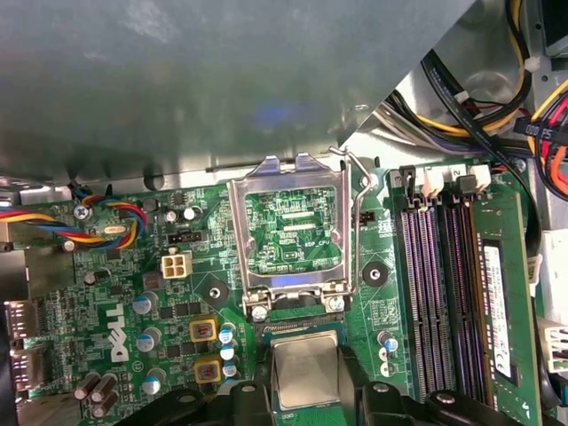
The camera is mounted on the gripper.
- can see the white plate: No
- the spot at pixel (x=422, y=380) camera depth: 163 millimeters
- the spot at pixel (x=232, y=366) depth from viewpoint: 154 millimeters
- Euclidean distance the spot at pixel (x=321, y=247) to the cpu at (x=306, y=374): 57 millimeters
